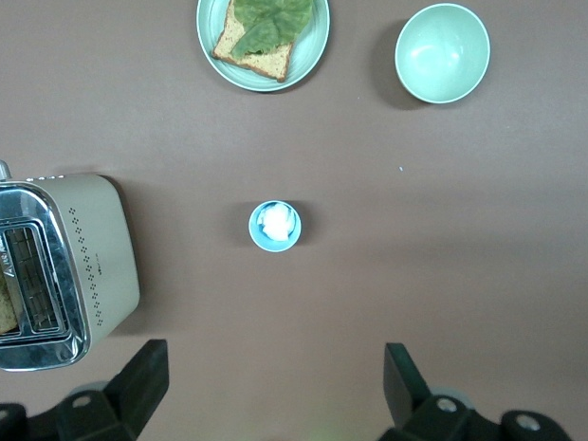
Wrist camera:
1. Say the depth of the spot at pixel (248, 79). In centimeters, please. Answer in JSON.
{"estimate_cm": 57.3}
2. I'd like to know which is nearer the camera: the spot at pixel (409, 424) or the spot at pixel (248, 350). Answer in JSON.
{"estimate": "spot at pixel (409, 424)"}
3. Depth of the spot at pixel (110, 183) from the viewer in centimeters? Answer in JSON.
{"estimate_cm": 61.8}
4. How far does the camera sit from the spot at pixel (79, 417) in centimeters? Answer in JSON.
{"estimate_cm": 10.1}
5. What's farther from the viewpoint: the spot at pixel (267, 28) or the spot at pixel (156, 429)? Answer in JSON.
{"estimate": "spot at pixel (156, 429)"}
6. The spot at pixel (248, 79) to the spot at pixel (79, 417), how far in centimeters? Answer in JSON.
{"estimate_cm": 54.6}
